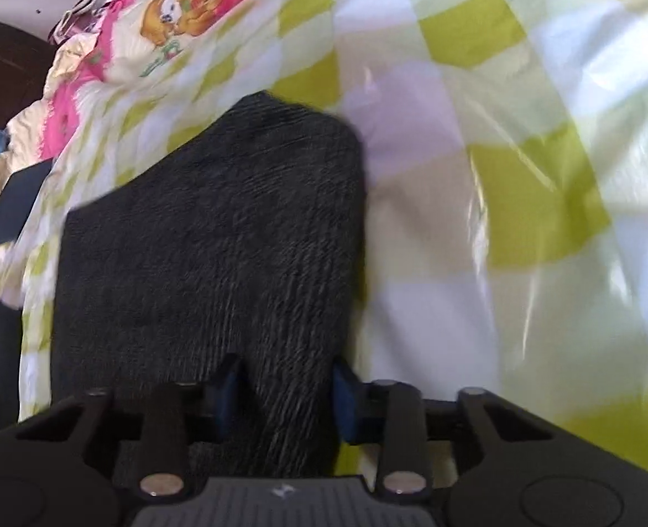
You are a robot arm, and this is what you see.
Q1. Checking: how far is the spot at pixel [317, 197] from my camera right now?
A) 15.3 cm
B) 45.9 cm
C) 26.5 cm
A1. A

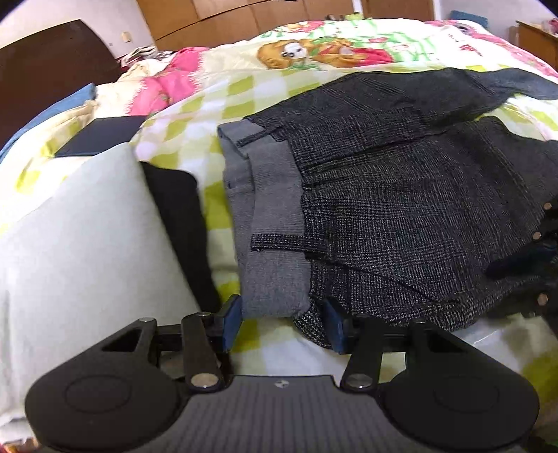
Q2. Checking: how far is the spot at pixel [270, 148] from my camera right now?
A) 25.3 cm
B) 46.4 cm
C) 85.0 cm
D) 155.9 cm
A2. A

